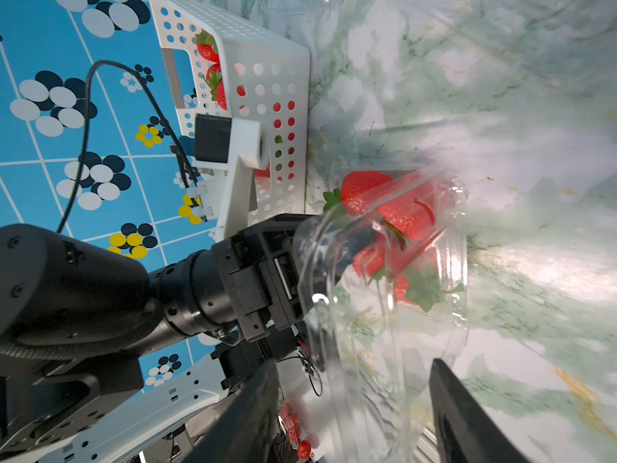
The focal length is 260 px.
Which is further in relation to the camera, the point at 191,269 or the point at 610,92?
the point at 191,269

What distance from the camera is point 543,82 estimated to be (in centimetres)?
9.9

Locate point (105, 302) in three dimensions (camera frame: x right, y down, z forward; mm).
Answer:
(-116, 38, 169)

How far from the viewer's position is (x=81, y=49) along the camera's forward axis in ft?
1.831

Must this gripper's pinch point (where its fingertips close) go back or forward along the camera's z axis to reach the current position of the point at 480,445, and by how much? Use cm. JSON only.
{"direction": "back", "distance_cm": 4.0}

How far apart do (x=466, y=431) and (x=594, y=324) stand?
0.106 m

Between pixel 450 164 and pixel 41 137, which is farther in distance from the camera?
pixel 41 137

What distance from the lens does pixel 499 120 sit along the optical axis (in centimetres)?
11.7

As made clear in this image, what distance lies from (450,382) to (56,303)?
0.182 m

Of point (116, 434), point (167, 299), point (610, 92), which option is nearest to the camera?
point (610, 92)

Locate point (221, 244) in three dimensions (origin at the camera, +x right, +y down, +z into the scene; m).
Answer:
(-0.053, 0.007, 0.173)

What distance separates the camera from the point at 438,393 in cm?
8.0

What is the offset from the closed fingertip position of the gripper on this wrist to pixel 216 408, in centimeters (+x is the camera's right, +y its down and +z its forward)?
(-18.9, 27.2, 44.3)

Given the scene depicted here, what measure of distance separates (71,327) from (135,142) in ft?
1.931

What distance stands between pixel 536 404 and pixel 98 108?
0.792 metres

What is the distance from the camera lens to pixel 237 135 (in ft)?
0.616

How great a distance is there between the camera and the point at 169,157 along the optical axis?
67.3 centimetres

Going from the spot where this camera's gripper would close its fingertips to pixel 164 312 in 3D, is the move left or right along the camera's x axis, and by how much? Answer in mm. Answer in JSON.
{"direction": "left", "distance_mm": 115}

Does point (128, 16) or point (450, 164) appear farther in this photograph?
point (128, 16)

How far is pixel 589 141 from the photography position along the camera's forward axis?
0.301 feet

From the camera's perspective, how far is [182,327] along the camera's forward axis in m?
0.204

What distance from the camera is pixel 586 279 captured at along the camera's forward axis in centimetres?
10.4

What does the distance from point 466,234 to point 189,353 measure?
2.708 feet

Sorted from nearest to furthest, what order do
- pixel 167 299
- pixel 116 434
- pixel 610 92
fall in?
pixel 610 92, pixel 167 299, pixel 116 434

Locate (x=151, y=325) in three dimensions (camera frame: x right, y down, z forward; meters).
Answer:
(-0.106, 0.060, 0.195)

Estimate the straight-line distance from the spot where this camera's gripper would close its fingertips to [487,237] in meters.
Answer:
0.110

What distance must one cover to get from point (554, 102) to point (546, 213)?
47 millimetres
